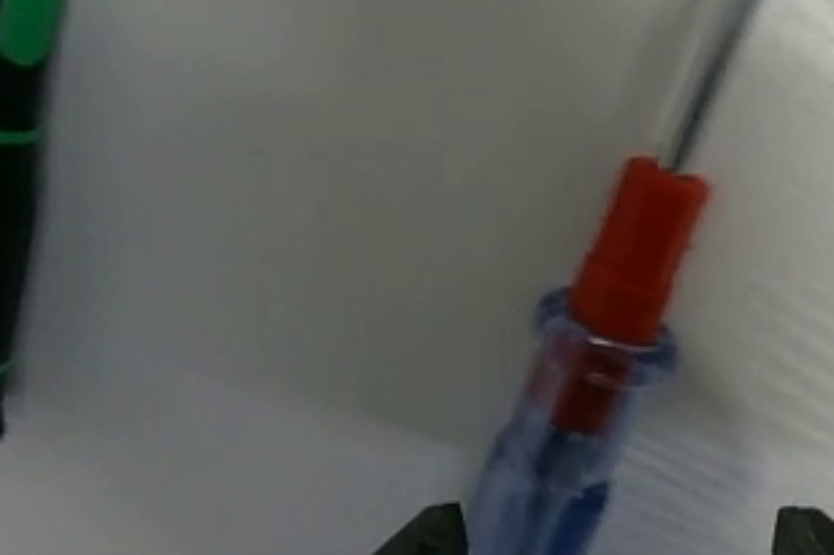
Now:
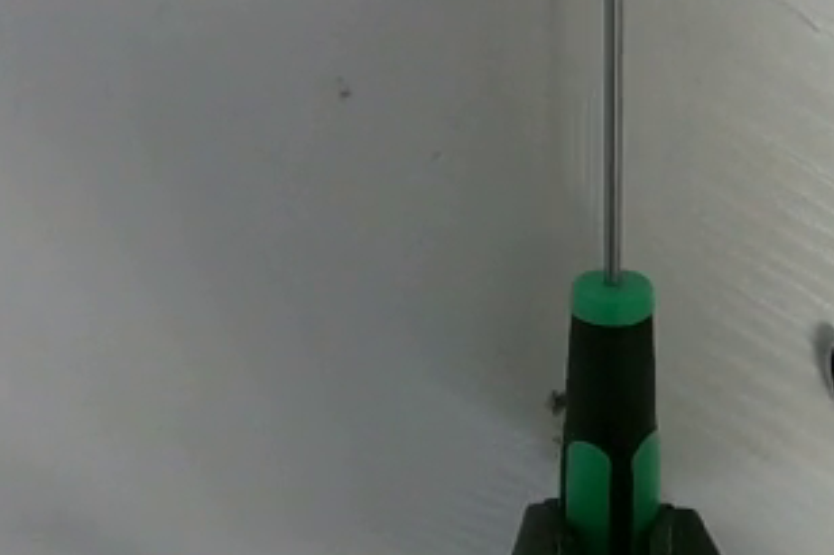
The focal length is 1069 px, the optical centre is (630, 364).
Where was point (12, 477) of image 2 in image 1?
out of view
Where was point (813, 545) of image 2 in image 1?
out of view
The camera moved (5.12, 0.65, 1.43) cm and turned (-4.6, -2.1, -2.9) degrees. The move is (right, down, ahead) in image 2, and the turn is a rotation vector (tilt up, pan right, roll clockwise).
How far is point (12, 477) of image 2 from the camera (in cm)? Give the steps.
Match in image 1: out of view, so can't triangulate
Depth ≈ 16.9 cm
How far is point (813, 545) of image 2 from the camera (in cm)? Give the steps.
Match in image 1: out of view, so can't triangulate
Depth ≈ 16.2 cm
